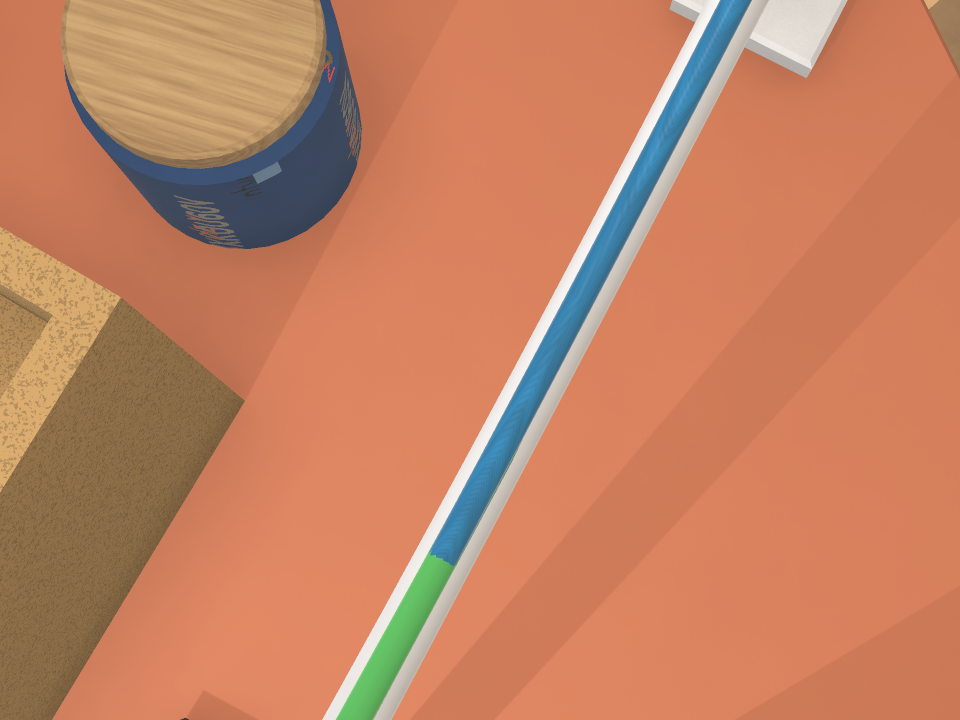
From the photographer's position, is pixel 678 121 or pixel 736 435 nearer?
pixel 678 121

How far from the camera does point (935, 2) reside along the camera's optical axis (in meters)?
1.494

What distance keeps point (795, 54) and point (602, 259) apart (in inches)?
11.01

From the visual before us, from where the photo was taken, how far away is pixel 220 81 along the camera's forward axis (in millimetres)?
526

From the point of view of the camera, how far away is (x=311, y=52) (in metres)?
0.527

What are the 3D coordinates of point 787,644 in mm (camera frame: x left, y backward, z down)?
(-110, -626, 102)

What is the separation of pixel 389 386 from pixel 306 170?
10.0 cm

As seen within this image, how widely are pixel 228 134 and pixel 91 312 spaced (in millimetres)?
119

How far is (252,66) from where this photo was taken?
0.526 meters

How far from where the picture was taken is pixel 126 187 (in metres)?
0.650

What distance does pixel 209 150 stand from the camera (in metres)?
0.523

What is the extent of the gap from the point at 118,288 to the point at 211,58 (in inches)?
5.68

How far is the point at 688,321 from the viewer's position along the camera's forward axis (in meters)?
0.642

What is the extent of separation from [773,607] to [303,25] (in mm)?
267

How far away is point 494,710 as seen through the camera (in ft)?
2.045

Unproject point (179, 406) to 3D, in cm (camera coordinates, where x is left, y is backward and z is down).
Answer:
(9.3, -54.3, 1.4)

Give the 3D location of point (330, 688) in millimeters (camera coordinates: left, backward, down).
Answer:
(53, -625, 117)

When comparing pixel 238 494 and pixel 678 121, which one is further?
pixel 238 494

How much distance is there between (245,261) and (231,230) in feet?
0.126

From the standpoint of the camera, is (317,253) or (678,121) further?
(317,253)

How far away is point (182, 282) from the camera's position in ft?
2.116
